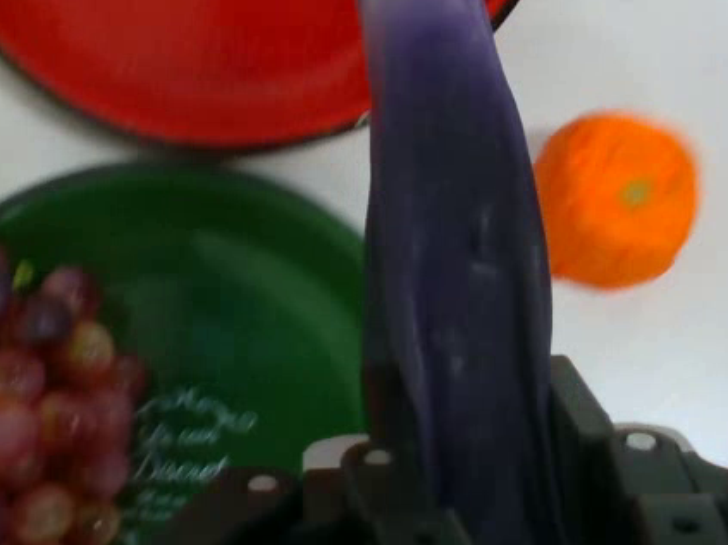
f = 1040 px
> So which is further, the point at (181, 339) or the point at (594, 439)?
point at (181, 339)
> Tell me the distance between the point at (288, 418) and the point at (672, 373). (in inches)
5.8
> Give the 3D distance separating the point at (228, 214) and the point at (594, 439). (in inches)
9.5
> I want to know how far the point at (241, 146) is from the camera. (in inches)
15.1
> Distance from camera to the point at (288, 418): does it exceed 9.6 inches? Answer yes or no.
Yes.
